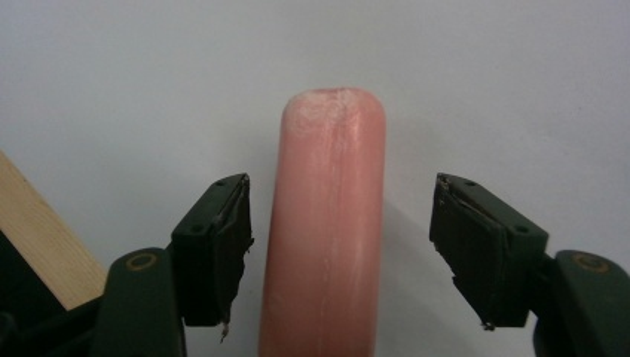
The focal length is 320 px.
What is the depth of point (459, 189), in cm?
8.6
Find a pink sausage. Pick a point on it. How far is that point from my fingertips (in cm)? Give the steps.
Where the fingertips would meet: at (340, 197), depth ≈ 11.2 cm
Pink sausage: at (320, 301), depth ≈ 7.8 cm
Forward = object depth - fingertip depth = 7.8 - 11.2 = -3.4 cm
Right of the fingertips ≈ -0.7 cm
Down from the fingertips ≈ 2.3 cm
Total distance = √(forward² + right² + down²) = √((-3.4)² + (-0.7)² + 2.3²) = 4.2 cm
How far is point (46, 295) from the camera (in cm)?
13.5
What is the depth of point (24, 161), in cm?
14.7
